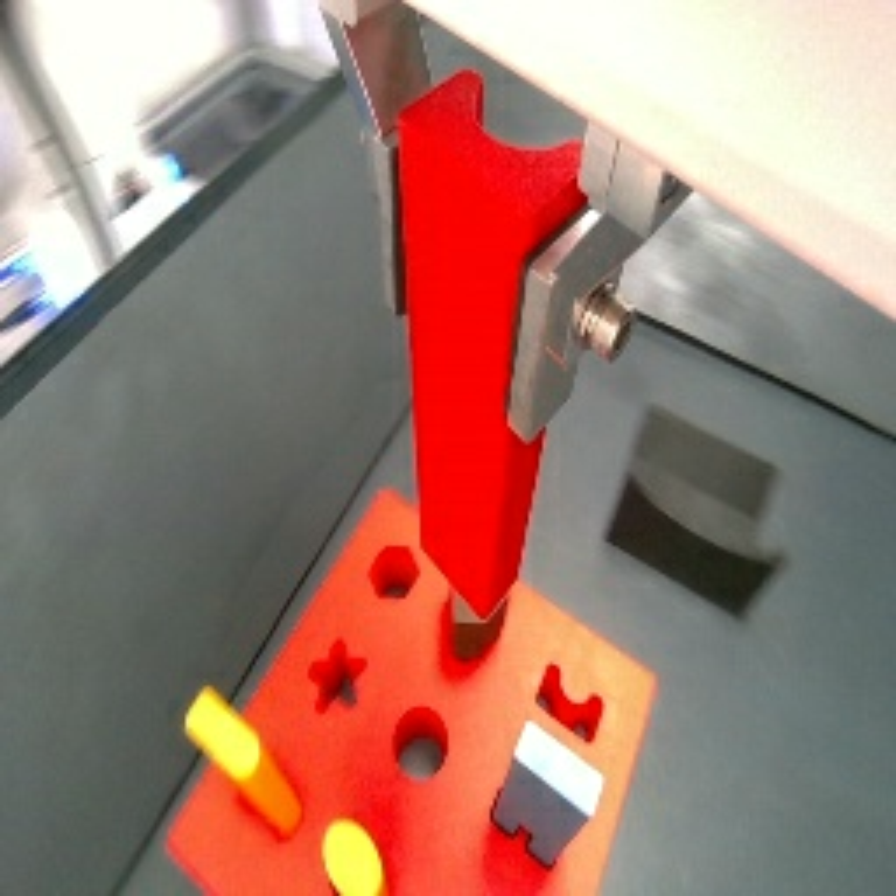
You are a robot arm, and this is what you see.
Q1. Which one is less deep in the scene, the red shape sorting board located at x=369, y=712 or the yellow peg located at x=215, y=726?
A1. The yellow peg

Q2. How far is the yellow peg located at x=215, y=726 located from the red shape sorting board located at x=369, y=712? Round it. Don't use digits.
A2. Twelve centimetres

